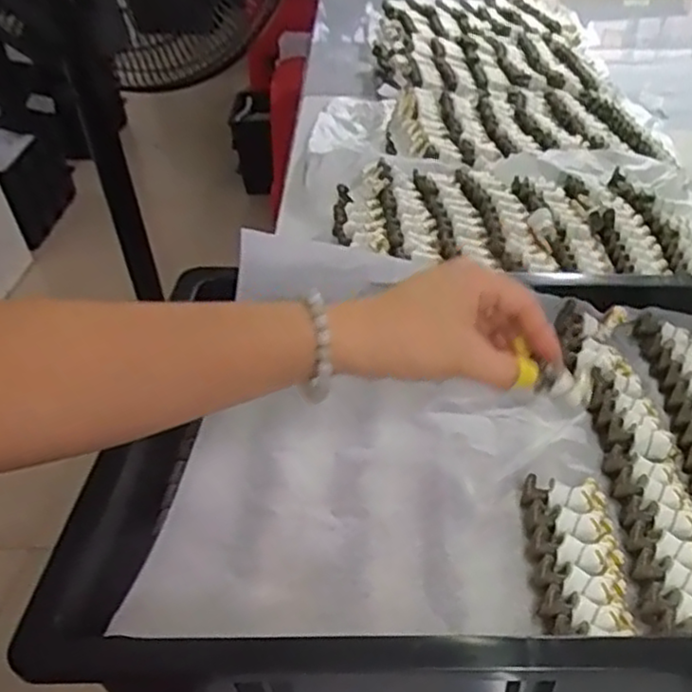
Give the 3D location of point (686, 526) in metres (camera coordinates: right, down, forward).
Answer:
(0.185, 0.097, 0.340)

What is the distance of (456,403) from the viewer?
0.45 m

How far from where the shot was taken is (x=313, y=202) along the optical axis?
0.82 m

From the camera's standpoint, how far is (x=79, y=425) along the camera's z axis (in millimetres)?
345

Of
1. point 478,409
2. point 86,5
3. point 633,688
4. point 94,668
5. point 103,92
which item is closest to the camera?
point 94,668

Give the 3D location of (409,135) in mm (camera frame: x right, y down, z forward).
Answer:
(78, -234, 828)

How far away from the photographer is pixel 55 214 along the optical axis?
270.0 centimetres

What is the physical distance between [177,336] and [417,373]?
11.8 centimetres

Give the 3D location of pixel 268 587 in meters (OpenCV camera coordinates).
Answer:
(-0.040, 0.126, 0.349)

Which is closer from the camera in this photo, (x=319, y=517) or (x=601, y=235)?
(x=319, y=517)

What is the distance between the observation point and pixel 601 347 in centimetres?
46.6

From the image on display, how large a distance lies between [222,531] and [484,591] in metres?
0.15

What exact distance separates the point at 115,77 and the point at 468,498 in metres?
0.85

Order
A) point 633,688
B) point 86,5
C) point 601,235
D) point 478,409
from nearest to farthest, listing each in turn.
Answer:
point 633,688 → point 478,409 → point 601,235 → point 86,5

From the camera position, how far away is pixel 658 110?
3.312 feet

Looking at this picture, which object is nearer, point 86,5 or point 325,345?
point 325,345

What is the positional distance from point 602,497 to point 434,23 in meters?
1.04

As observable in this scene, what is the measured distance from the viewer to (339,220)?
0.69 metres

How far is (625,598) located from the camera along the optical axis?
32.2cm

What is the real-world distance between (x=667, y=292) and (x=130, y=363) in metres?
0.37

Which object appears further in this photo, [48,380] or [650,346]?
[650,346]

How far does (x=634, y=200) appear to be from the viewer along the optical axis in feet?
2.28

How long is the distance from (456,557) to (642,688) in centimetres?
12.2
